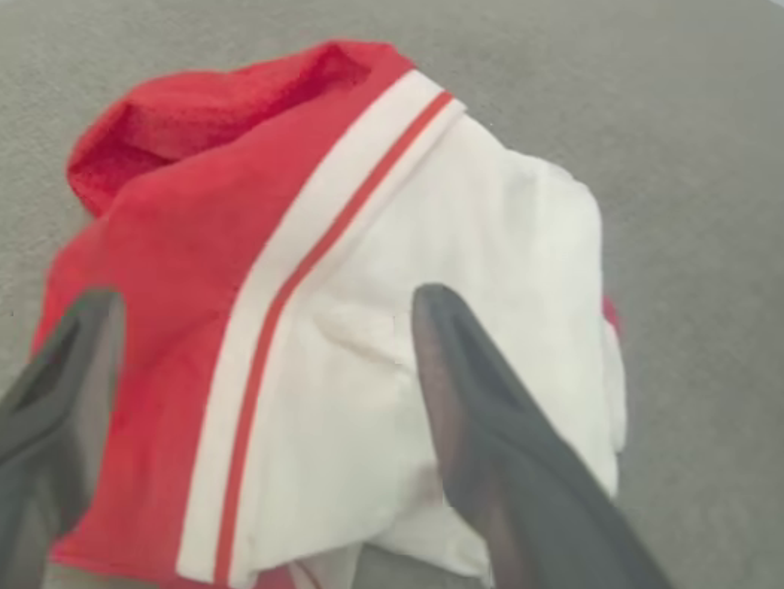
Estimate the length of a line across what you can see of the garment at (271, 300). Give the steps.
Actual size ≈ 17.6 cm
Opposite edges: (131, 93), (455, 572)
Size in the image = sqrt((455 - 131)^2 + (572 - 93)^2) = 578 px
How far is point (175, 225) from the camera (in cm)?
18.0
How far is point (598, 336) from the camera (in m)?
0.189
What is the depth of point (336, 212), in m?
0.184
